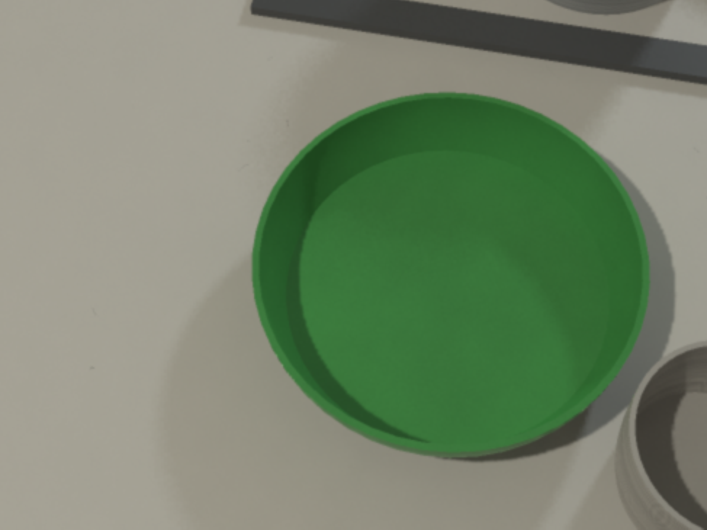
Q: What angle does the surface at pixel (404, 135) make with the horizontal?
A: 71 degrees
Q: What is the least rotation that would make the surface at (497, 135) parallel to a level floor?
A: 72 degrees
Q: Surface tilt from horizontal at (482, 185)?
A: 0 degrees
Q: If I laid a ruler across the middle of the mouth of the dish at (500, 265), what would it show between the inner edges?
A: 11.1 centimeters
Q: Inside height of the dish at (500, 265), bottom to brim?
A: 2.3 centimeters
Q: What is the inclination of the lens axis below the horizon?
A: 64 degrees
